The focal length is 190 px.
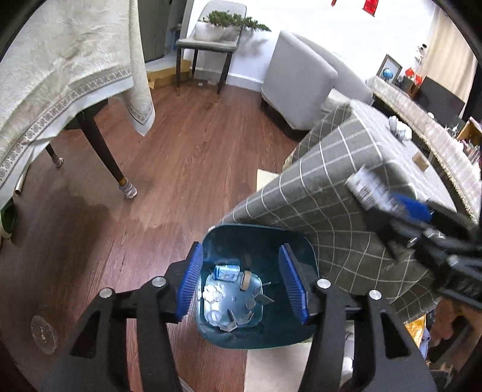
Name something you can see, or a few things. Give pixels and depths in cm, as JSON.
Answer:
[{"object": "bin", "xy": [259, 241], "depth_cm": 39.9}]

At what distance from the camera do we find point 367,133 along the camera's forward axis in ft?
0.663

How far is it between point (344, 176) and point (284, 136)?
38.27 inches

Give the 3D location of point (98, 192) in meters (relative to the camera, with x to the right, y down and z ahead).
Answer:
(-0.569, -0.032, 0.585)

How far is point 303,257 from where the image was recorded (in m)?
0.357

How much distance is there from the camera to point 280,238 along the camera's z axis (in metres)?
0.376

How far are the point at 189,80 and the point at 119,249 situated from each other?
150.7cm

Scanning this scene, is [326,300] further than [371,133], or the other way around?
[371,133]

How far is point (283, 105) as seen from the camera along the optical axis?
101.6 centimetres

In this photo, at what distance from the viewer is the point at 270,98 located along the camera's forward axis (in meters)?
1.088

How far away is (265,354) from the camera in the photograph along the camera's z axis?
1.359 feet

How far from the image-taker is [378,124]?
26.3 cm

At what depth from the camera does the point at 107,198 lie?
583mm

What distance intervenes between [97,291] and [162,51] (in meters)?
2.737

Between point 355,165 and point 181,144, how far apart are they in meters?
0.807

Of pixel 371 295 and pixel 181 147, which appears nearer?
pixel 371 295

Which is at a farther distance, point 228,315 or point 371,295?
point 228,315

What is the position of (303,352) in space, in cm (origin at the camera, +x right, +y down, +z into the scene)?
(21.6, 51.1, 43.0)
